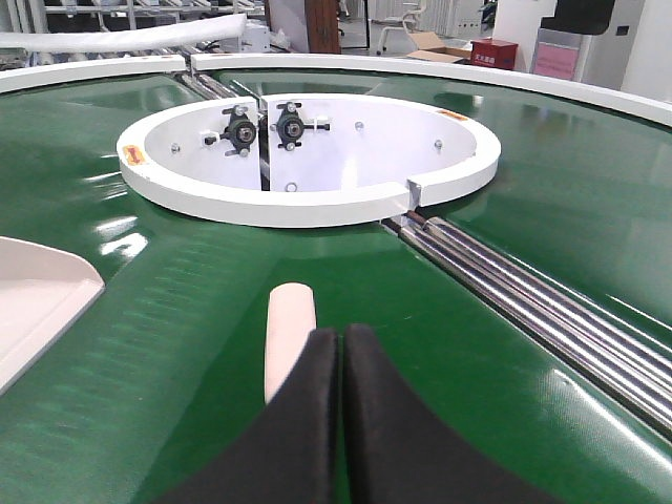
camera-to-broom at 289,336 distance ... 390 millimetres
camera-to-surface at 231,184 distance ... 1110 millimetres
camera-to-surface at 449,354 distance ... 462 millimetres
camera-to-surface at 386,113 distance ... 1127 millimetres
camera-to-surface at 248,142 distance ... 1089 millimetres
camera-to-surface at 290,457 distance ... 68 millimetres
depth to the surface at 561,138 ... 1069 millimetres
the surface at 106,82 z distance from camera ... 1354 millimetres
